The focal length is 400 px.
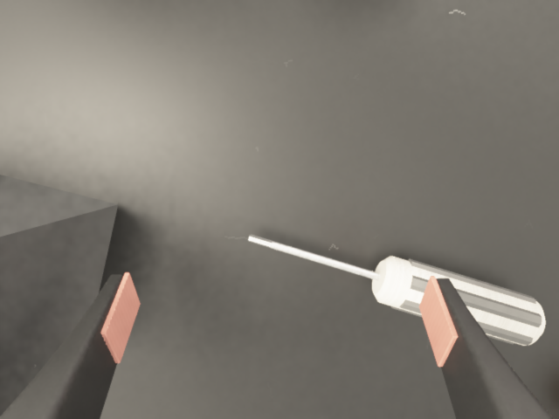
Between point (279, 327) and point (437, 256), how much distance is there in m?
0.080

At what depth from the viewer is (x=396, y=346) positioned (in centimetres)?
18.8

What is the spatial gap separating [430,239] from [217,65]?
0.402 feet

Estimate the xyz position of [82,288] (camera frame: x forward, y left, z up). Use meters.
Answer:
(0.160, 0.079, -0.032)

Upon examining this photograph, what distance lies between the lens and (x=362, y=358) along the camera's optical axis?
18.8 centimetres

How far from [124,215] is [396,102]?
13.0 centimetres

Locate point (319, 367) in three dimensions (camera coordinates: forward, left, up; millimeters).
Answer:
(188, -19, -75)

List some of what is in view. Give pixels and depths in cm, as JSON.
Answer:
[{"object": "screwdriver", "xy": [410, 283], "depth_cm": 16.2}]

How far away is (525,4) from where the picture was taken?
0.171 meters

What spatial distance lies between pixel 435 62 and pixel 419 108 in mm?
21

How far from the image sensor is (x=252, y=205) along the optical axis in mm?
178

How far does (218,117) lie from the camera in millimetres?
173

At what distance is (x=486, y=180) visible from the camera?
0.588 ft

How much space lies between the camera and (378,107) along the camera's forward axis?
174mm

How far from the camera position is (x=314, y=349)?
187mm
